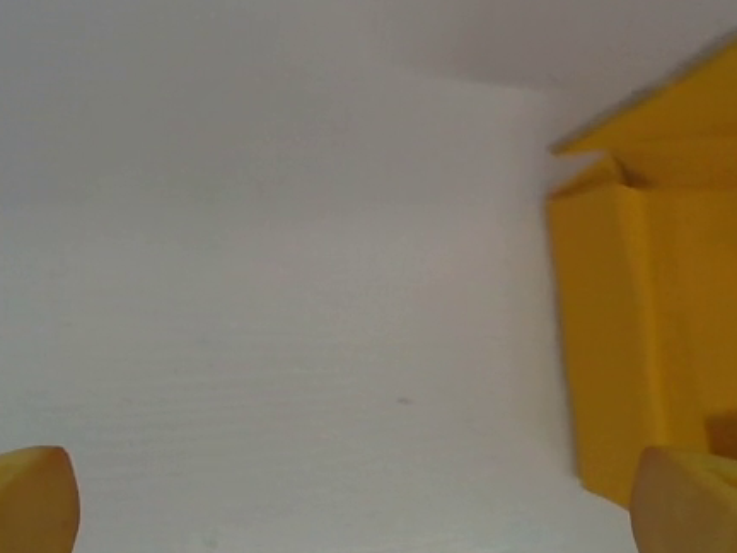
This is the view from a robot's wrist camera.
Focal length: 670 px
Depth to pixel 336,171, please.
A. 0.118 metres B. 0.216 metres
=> B
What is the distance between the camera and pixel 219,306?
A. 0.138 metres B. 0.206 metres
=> B
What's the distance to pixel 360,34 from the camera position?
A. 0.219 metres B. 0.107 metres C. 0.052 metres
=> A
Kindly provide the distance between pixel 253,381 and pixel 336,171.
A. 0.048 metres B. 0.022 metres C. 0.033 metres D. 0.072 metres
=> D
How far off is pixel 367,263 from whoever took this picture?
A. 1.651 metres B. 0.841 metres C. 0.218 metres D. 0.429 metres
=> C
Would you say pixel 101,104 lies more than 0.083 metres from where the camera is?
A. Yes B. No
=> A
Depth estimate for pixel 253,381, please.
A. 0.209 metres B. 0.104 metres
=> A
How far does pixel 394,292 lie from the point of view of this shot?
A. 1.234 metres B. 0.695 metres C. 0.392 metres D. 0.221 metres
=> D
